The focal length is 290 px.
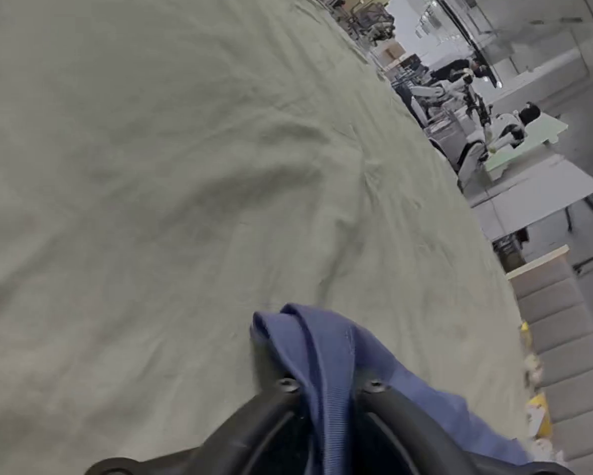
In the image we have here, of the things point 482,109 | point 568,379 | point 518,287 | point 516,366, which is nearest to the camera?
point 516,366

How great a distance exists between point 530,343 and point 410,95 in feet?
11.749

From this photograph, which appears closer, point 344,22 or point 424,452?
point 424,452

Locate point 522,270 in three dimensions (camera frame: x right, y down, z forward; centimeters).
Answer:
(117.0, 17.0, 117.2)

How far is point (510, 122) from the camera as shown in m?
2.185

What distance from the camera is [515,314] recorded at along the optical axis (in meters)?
0.907

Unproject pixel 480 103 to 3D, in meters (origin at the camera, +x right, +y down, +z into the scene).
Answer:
(1.763, -1.342, 2.207)

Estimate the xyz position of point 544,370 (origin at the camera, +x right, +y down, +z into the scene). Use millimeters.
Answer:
(972, 538, 763)

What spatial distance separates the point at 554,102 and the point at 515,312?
243.90 inches

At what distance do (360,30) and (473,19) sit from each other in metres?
3.169

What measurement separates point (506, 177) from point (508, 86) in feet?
9.435

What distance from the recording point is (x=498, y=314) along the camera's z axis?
57.8cm

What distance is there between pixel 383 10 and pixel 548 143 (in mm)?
4112

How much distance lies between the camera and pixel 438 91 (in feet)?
10.827

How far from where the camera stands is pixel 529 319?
3.179 feet

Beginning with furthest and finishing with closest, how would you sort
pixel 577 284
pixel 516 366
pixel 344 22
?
pixel 344 22, pixel 577 284, pixel 516 366

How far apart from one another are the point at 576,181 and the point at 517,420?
318.3 centimetres

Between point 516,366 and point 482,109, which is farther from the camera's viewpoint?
point 482,109

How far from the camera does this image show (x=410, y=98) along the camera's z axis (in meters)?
3.424

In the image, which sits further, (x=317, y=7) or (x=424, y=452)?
(x=317, y=7)

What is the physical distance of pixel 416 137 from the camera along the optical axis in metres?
0.675

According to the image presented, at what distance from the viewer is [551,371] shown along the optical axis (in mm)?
730

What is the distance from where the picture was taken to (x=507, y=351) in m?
0.518
